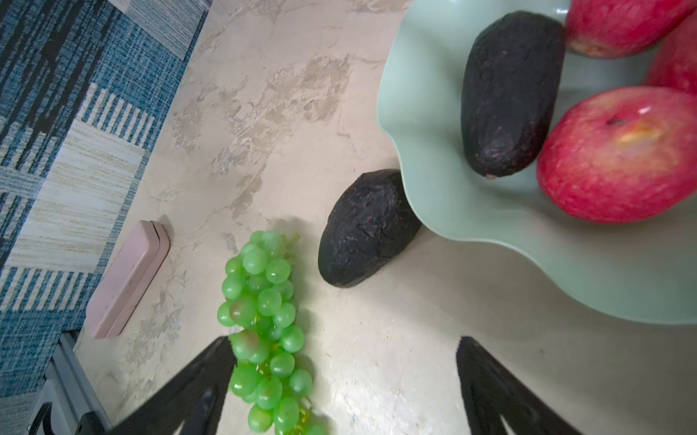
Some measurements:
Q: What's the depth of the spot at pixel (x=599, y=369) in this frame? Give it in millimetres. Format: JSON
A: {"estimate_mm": 125}
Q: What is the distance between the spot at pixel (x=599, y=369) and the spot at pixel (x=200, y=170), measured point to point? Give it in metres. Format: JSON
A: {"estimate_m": 0.442}
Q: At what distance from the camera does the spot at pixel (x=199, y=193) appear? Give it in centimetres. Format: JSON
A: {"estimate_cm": 35.2}
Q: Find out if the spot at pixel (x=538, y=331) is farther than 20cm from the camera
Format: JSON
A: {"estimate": false}
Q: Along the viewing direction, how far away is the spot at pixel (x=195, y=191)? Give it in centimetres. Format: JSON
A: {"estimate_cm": 35.9}
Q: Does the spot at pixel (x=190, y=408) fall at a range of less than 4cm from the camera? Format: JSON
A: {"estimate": false}
